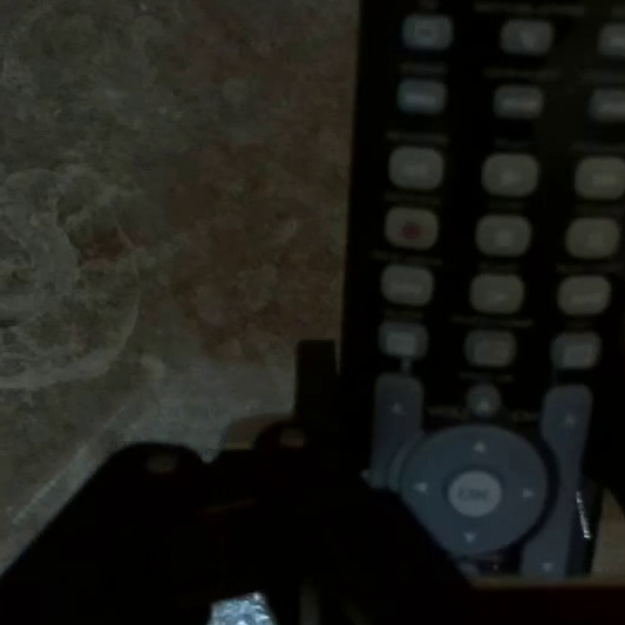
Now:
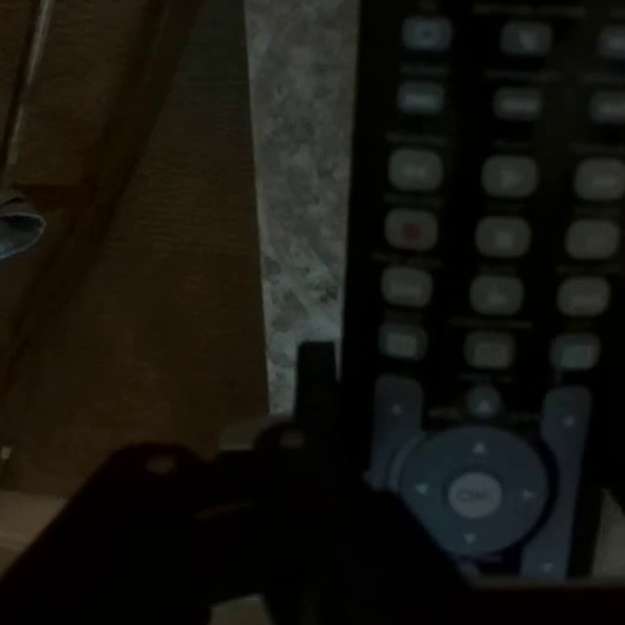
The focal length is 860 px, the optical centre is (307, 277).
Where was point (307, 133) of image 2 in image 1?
out of view
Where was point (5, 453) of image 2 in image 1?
out of view
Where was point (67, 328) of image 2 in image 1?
out of view
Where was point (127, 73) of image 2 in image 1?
out of view
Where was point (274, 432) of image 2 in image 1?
on the gripper
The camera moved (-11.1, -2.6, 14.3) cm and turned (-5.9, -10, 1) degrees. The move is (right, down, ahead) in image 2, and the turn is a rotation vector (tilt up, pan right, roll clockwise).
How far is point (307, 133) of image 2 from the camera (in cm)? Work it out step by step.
Same point in image 1: out of view, so can't triangulate
Depth by eye ~ 21.1 cm
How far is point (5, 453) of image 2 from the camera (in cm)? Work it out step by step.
Same point in image 1: out of view, so can't triangulate
Depth by eye ~ 106.0 cm
